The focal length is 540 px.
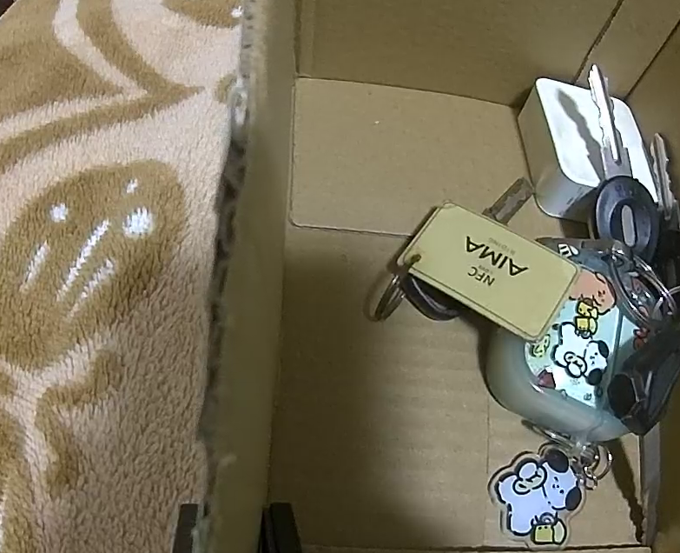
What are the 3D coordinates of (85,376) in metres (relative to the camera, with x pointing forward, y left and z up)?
(0.162, 0.084, -0.032)

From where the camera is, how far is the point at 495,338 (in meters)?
0.16

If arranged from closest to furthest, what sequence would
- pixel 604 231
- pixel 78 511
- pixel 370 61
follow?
pixel 78 511, pixel 604 231, pixel 370 61

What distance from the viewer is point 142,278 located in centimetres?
18.0

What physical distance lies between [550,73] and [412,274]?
0.10m

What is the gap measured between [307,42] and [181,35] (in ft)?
0.31

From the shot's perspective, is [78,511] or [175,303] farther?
[175,303]

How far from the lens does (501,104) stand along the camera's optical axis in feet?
0.69

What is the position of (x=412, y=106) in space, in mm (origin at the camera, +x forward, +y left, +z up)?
(203, -30, 67)

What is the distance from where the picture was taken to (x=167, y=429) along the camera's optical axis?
0.512 feet

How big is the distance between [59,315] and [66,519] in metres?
0.07

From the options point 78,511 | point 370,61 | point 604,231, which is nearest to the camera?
point 78,511

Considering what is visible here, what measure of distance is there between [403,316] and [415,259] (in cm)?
1.9

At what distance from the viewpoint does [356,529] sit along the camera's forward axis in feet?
0.47

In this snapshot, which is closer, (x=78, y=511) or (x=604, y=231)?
(x=78, y=511)

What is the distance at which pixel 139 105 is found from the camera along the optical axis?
0.721ft

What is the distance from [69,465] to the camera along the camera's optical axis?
14.8 centimetres

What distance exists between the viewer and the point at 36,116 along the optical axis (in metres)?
0.22

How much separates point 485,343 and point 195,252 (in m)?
0.10

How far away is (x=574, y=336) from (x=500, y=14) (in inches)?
4.33

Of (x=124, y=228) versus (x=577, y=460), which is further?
(x=124, y=228)

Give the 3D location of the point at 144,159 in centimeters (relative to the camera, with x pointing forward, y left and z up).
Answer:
(20.5, 7.7, 5.0)

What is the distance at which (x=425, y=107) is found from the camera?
204 mm
